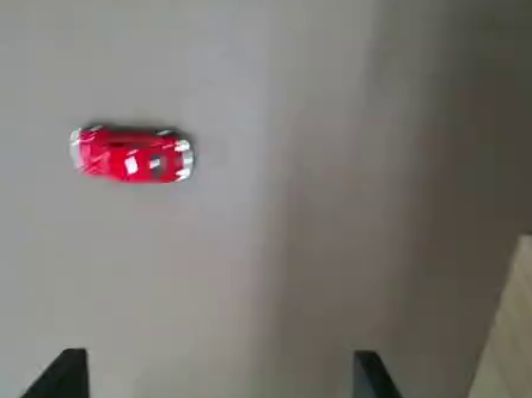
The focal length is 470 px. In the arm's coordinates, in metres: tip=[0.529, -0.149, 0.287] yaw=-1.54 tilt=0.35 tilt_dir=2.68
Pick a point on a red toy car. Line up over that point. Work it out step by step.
Red toy car: at (104, 151)
Where the gripper would land: (297, 131)
Gap right in the image ≈ -0.175 m
Gap up in the image ≈ -0.018 m
Image right, in the arm's axes = (cos(yaw), sin(yaw)) = (cos(-1.54), sin(-1.54)) = (0.031, -1.000)
Image up, in the arm's axes = (-sin(yaw), cos(yaw)) = (1.000, 0.031)
Move = gap right × image right + gap up × image up = -0.175 × (0.031, -1.000) + (-0.018) × (1.000, 0.031) = (-0.023, 0.174) m
Goal = tip + move = (0.529, -0.149) + (-0.023, 0.174) = (0.506, 0.025) m
Distance to move = √((-0.023)² + 0.174²) = 0.176 m
Already lined up (within 0.02 m)? 0.176 ≥ 0.02, so no
